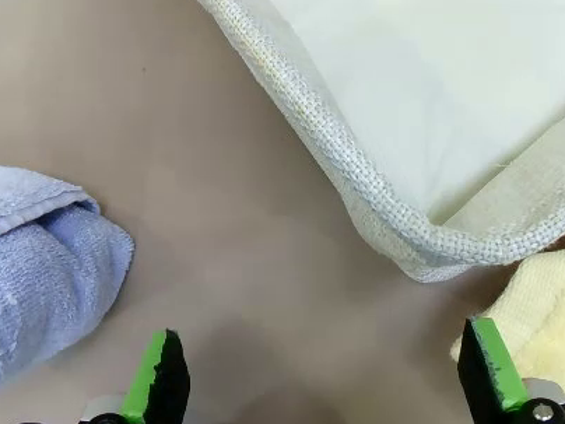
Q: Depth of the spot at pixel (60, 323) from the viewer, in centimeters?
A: around 20.3 centimeters
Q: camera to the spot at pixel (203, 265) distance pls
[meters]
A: around 0.256 meters
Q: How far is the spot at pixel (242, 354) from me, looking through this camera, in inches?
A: around 9.8 inches
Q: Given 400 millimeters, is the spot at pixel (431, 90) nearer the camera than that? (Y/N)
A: Y
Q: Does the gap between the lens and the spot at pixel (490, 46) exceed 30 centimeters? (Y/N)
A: N
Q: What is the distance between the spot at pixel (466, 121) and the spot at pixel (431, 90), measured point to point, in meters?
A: around 0.023 meters
